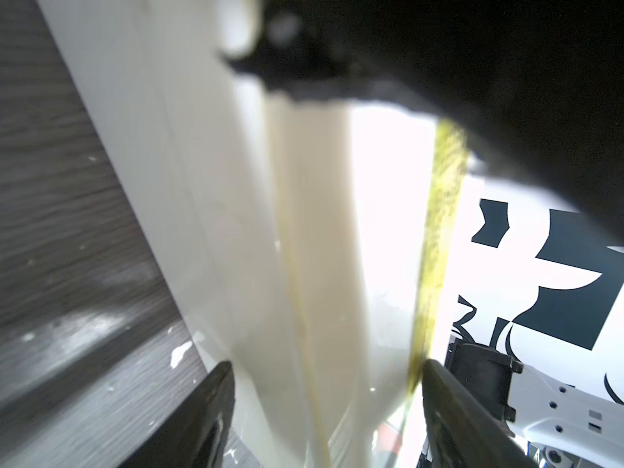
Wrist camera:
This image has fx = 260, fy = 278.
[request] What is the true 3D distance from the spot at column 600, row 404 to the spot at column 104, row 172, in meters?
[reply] Approximately 0.438 m
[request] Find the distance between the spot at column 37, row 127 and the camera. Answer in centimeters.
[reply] Approximately 6.6 cm
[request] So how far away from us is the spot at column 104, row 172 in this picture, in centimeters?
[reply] Approximately 7.9 cm
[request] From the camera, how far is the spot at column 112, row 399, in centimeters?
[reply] Approximately 9.5 cm
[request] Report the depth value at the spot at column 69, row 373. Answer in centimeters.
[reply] Approximately 8.4 cm
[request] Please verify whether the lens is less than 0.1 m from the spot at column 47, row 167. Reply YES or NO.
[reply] YES
